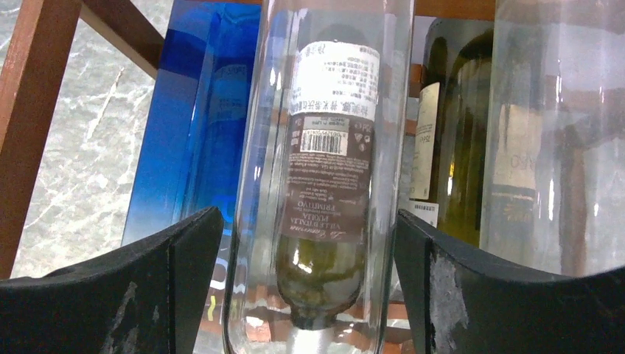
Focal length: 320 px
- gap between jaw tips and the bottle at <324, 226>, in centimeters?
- 3.1 centimeters
